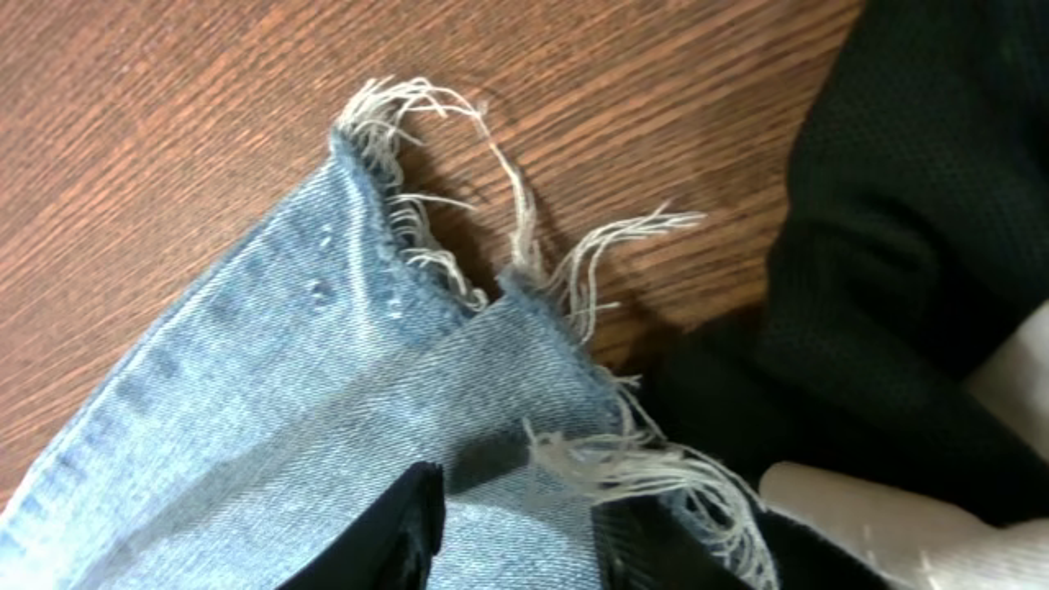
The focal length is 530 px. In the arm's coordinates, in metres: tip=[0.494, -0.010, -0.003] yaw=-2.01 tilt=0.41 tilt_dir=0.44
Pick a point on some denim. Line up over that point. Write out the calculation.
Denim: pixel (318, 374)
Where the gripper would land: (522, 482)
Offset right in the image ≈ -0.048 m
Offset up in the image ≈ 0.014 m
Image right, in the arm's axes = (cos(yaw), sin(yaw)) = (cos(-2.01), sin(-2.01)) = (-0.425, -0.905)
Image up, in the arm's axes = (-sin(yaw), cos(yaw)) = (0.905, -0.425)
Move = offset right × image right + offset up × image up = -0.048 × (-0.425, -0.905) + 0.014 × (0.905, -0.425) = (0.033, 0.037) m
New position = tip + move = (0.494, -0.010) + (0.033, 0.037) = (0.527, 0.027) m
Distance to move = √(0.033² + 0.037²) = 0.050 m
Already lined up (within 0.02 m)? 0.050 ≥ 0.02, so no
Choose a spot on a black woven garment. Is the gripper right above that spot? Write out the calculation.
Black woven garment: pixel (813, 382)
Where the gripper would land: (522, 482)
Offset right in the image ≈ 0.042 m
Offset up in the image ≈ 0.028 m
Image right, in the arm's axes = (cos(yaw), sin(yaw)) = (cos(-2.01), sin(-2.01)) = (-0.425, -0.905)
Image up, in the arm's axes = (-sin(yaw), cos(yaw)) = (0.905, -0.425)
Move = offset right × image right + offset up × image up = 0.042 × (-0.425, -0.905) + 0.028 × (0.905, -0.425) = (0.007, -0.050) m
New position = tip + move = (0.494, -0.010) + (0.007, -0.050) = (0.501, -0.060) m
Distance to move = √(0.007² + (-0.050)²) = 0.050 m
Lined up (within 0.02 m)? 0.050 ≥ 0.02, so no
